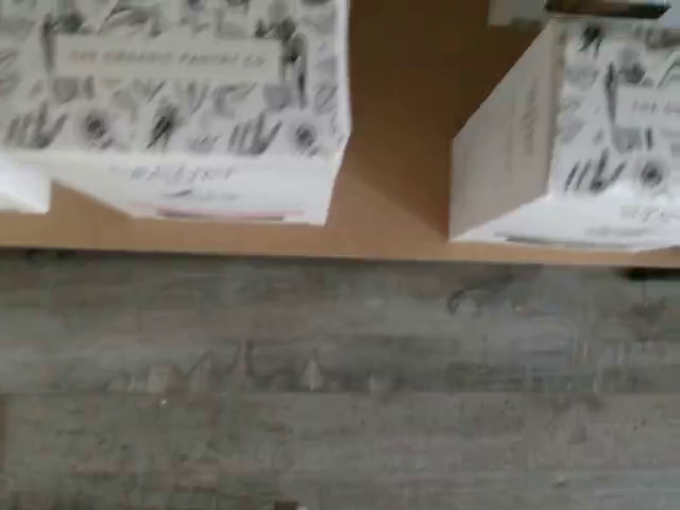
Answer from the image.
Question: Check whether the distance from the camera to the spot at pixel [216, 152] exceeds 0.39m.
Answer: no

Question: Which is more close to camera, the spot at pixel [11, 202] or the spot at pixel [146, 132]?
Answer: spot at pixel [146, 132]

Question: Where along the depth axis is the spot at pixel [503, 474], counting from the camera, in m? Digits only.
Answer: 0.470

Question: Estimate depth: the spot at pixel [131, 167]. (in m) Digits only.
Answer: 0.235

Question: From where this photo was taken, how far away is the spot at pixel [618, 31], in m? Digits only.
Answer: 0.228

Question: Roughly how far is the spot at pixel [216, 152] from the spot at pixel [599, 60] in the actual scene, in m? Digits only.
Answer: 0.138

